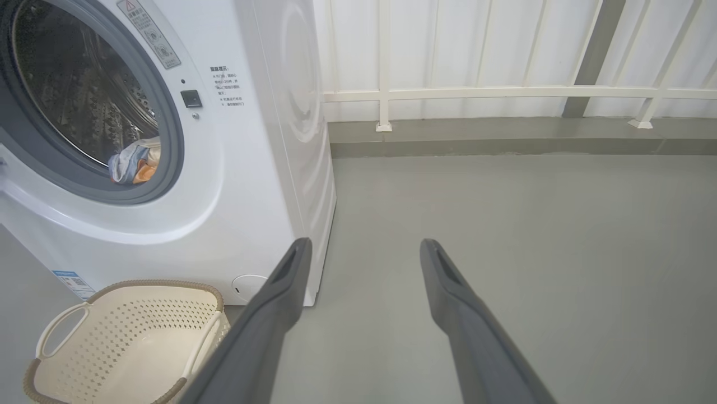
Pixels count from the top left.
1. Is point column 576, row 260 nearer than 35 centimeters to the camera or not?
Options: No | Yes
No
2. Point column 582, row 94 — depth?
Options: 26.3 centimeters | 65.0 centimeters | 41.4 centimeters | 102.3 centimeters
102.3 centimeters
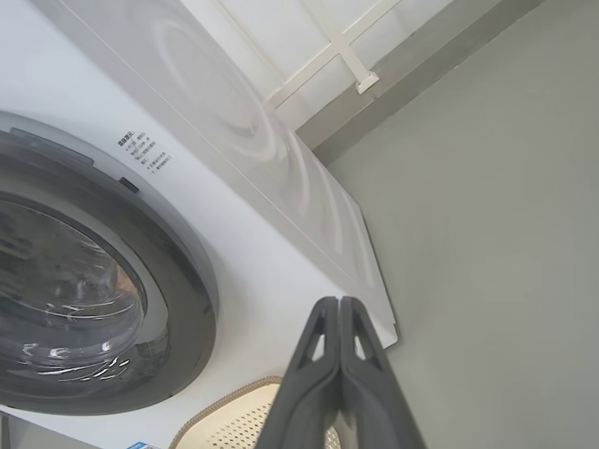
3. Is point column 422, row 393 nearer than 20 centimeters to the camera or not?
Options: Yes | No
No
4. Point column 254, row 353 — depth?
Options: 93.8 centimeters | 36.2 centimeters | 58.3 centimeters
58.3 centimeters
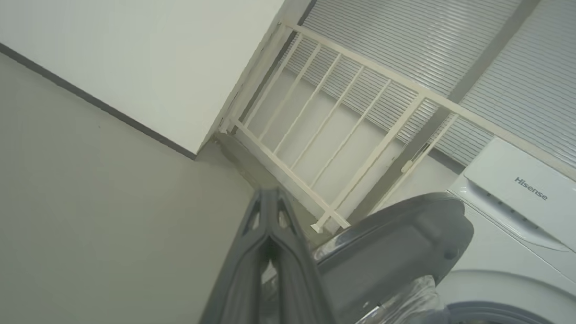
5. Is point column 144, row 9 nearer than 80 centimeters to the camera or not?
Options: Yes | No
No
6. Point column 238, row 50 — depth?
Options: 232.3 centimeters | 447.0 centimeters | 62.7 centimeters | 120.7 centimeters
120.7 centimeters
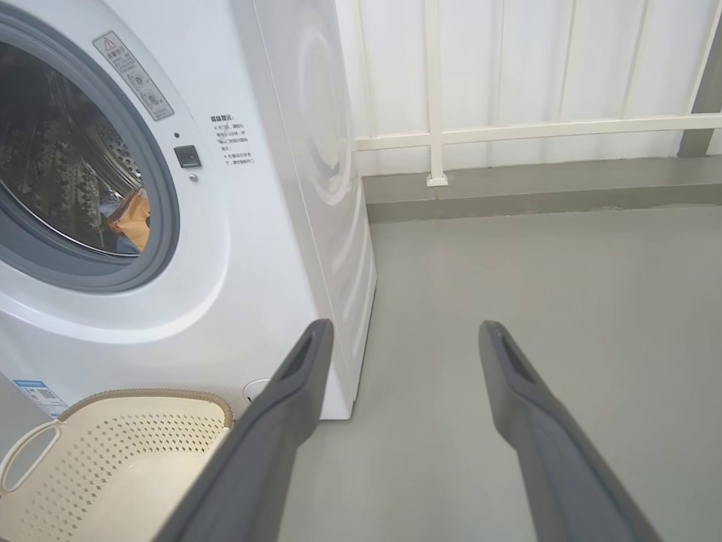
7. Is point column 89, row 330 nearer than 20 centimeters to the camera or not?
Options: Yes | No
No
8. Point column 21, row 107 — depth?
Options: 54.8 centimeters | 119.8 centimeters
54.8 centimeters
